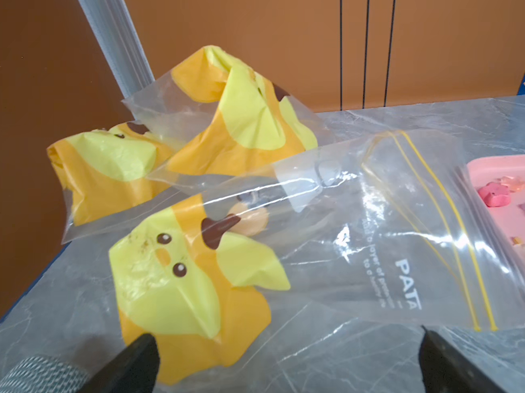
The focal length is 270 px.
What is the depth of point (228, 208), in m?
0.154
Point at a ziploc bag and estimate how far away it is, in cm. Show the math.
Pixel: (358, 227)
Endpoints: (114, 283), (493, 224)
Span in the image = √((493 - 114)² + (283 - 224)²) = 384 px
Real span ≈ 17.8 cm
Distance from the camera = focal length × real span / span in the image = 270 × 17.8 / 384 = 12.5 cm
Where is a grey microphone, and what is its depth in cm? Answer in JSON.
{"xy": [42, 381], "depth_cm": 13.6}
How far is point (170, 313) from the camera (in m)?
0.139
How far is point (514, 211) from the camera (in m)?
0.230
